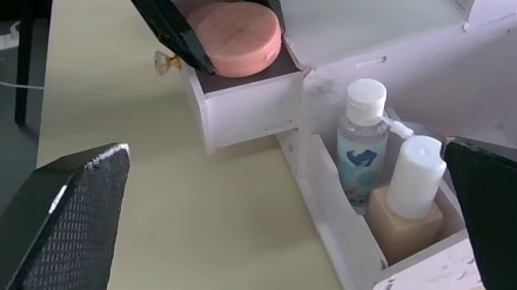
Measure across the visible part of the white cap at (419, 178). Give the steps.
True span ≈ 2.4 cm
Endpoints: (395, 171), (439, 184)
Apparent span = √((439 - 395)² + (184 - 171)²) = 46 px
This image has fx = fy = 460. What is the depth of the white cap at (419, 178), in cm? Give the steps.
Depth = focal length × true span / apparent span = 460 × 2.4 / 46 = 24.0 cm
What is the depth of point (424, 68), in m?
0.305
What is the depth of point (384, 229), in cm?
26.6
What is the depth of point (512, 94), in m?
0.349
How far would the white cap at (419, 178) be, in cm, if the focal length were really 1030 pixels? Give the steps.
Depth = focal length × true span / apparent span = 1030 × 2.4 / 46 = 53.7 cm
